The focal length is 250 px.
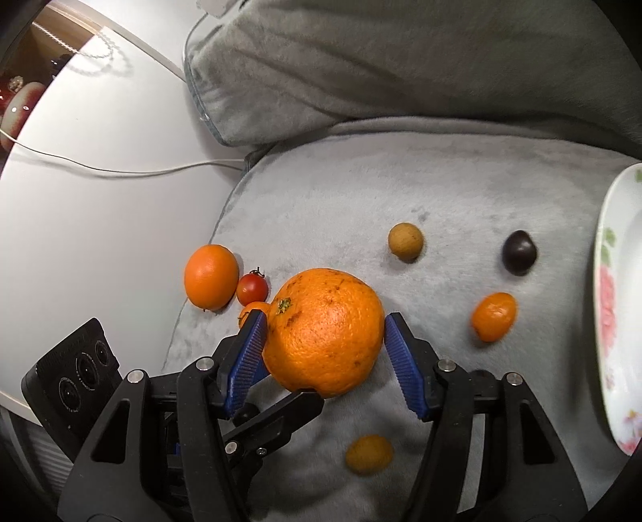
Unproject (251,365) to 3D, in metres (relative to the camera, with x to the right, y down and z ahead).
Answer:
(-0.029, 0.045, 0.091)

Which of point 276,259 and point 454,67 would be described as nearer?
point 454,67

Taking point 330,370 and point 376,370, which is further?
point 376,370

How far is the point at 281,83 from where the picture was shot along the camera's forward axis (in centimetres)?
22.7

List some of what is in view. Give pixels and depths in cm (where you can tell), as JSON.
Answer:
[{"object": "dark fruit", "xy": [519, 252], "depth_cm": 10.5}, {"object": "floral plate", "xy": [614, 305]}, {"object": "cherry tomato", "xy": [252, 288], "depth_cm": 22.1}, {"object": "large orange", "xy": [325, 331], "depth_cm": 10.3}, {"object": "cable", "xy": [100, 170]}, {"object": "tan round fruit", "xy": [405, 240], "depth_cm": 14.9}]

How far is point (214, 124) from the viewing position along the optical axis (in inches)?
10.94

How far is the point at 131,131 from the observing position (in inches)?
9.29

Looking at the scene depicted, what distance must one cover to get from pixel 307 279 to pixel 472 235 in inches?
4.36

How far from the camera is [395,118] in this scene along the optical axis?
214mm

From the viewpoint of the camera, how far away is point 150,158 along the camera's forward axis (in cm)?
27.1

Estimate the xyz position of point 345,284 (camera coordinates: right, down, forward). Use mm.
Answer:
(11, 15, 118)

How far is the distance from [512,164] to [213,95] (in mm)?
347

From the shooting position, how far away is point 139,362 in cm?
28.8

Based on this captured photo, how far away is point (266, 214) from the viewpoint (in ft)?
0.947

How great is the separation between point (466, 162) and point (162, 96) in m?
0.395

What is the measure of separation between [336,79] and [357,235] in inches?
5.94

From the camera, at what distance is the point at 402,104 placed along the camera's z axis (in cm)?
19.4

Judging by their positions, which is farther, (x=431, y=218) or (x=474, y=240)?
(x=431, y=218)
